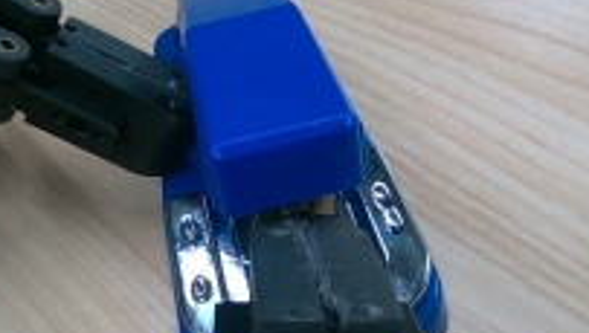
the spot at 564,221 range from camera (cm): 15.4
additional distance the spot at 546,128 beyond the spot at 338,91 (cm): 7.5
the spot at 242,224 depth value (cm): 12.7
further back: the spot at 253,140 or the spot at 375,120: spot at 375,120
